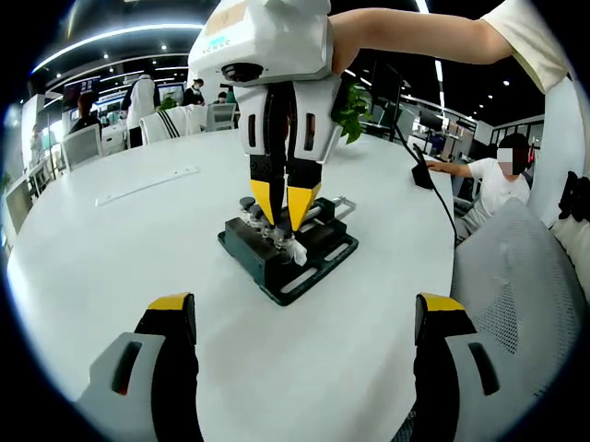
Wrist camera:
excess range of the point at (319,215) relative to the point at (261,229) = 2.8 in
